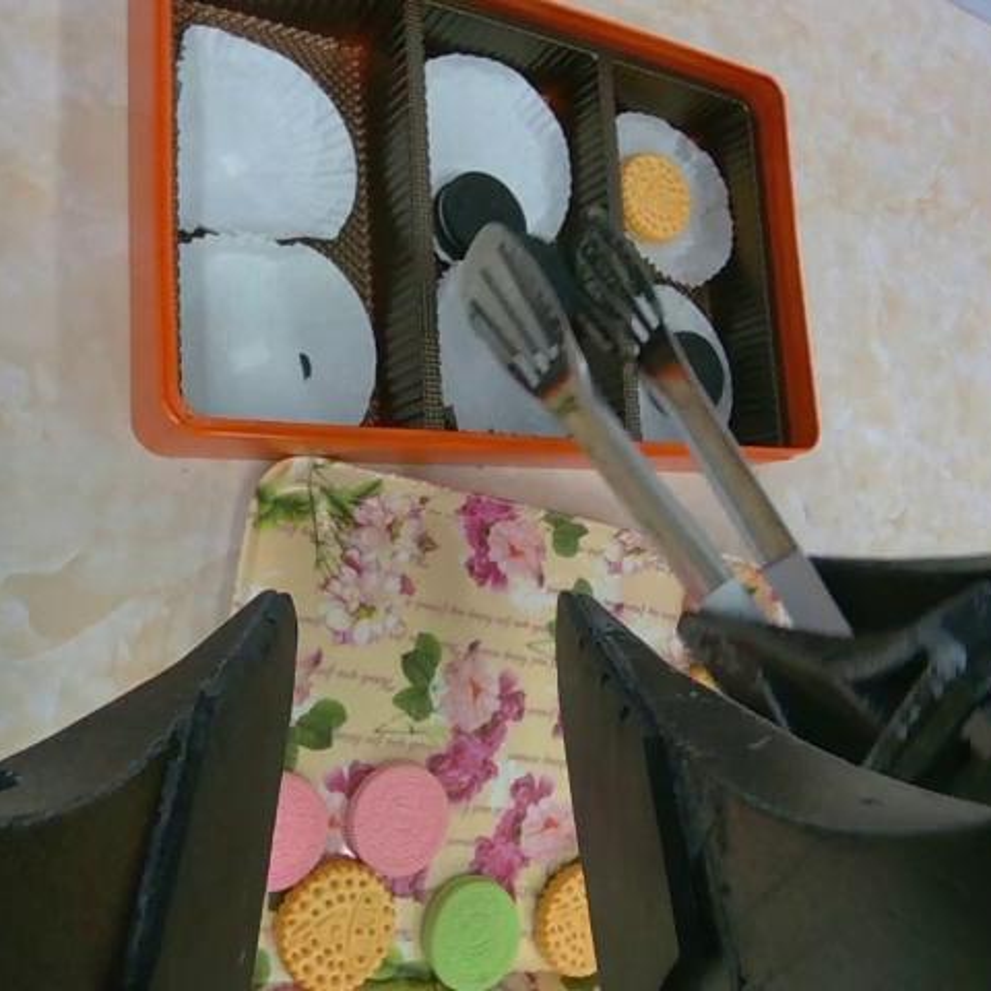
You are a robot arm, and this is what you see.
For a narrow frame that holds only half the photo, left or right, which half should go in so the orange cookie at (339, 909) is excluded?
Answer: right
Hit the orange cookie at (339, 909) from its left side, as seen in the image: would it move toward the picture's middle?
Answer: yes
